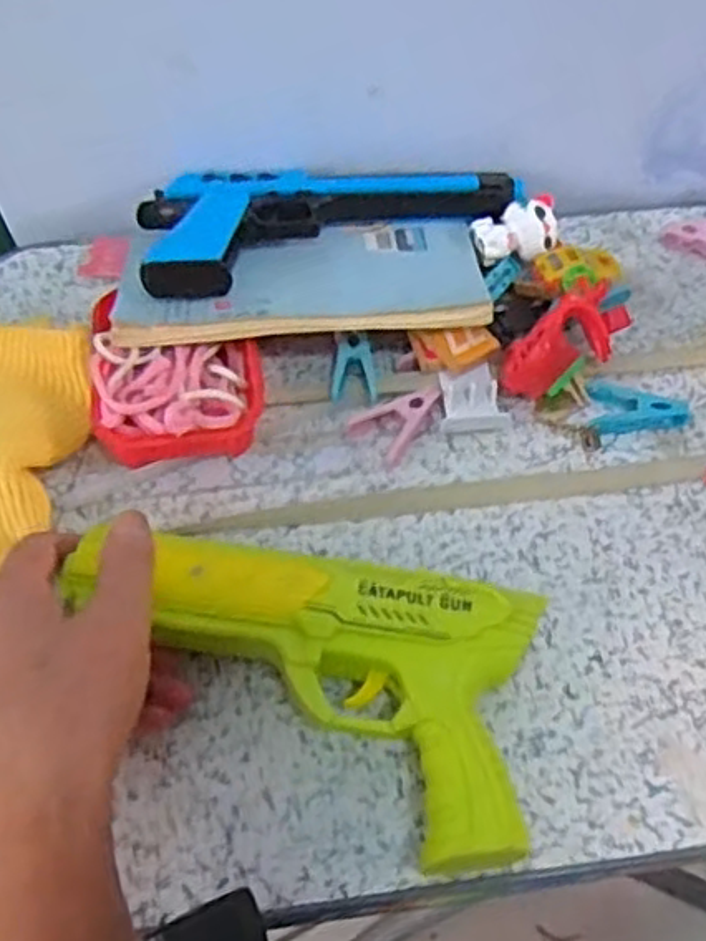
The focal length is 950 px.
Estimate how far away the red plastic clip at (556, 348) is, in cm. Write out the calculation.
Edges: (500, 389), (607, 284)
Physical size ≈ 8.1 cm
Apparent size = √((607 - 500)² + (389 - 284)²) = 150 px
Distance = focal length · physical size / apparent size = 950 · 8.1 / 150 = 51.3 cm
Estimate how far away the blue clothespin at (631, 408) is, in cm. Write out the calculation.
Edges: (588, 422), (691, 418)
Physical size ≈ 5.7 cm
Apparent size = √((691 - 588)² + (422 - 418)²) = 103 px
Distance = focal length · physical size / apparent size = 950 · 5.7 / 103 = 52.6 cm
